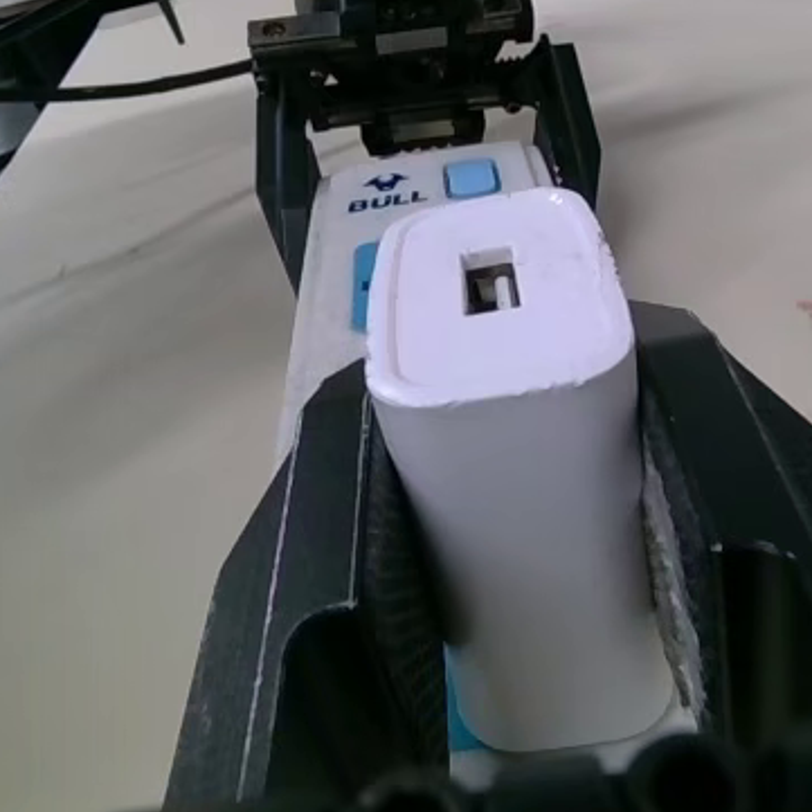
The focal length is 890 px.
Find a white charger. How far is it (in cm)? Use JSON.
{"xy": [502, 432], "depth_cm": 6.9}
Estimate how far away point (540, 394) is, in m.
0.068
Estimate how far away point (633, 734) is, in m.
0.090
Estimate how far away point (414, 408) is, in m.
0.069
